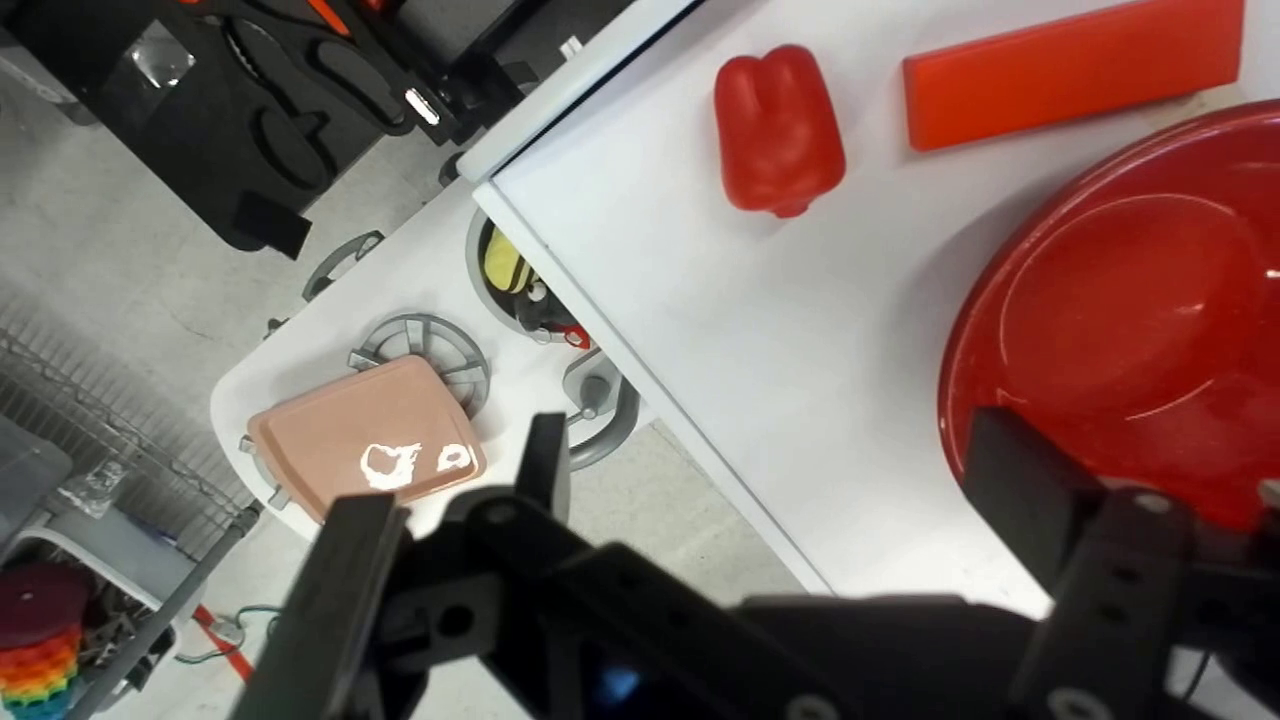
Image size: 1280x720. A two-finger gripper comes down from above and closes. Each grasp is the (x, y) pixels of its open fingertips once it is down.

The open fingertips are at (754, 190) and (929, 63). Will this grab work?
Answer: No

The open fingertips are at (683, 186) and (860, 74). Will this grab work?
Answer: Yes

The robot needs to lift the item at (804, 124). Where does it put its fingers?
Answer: [[686, 150], [865, 114]]

